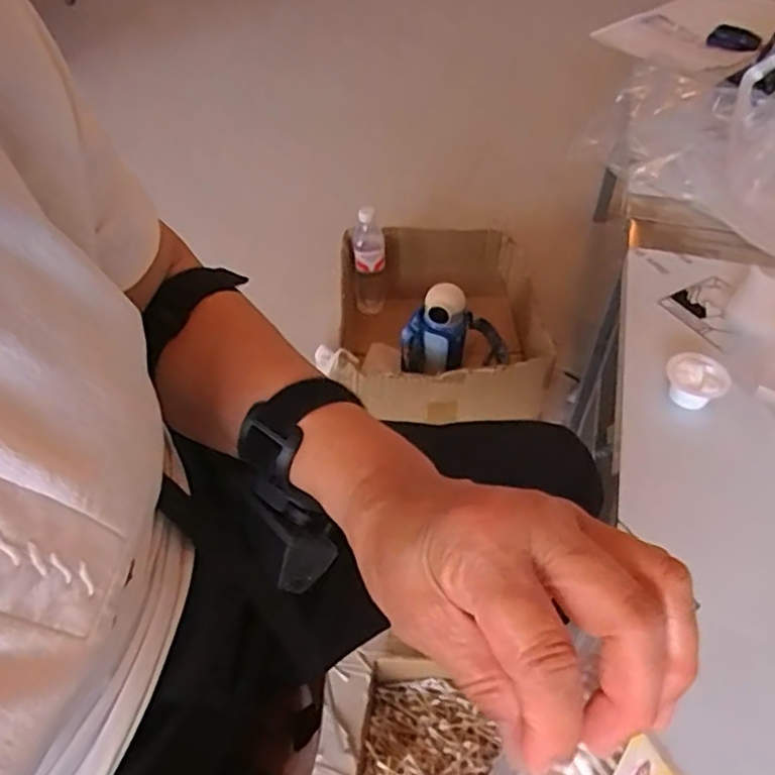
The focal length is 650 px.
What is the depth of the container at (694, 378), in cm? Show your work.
Opposite edges: (667, 381), (731, 381)
True size: about 5.9 cm
Size in pixels = 731 - 667 = 64 px
Depth = focal length * true size / size in pixels = 650 * 5.9 / 64 = 59.9 cm
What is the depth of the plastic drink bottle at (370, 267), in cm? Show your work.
Opposite edges: (368, 206), (368, 314)
True size: about 20.9 cm
Size in pixels = 314 - 206 = 108 px
Depth = focal length * true size / size in pixels = 650 * 20.9 / 108 = 125.8 cm
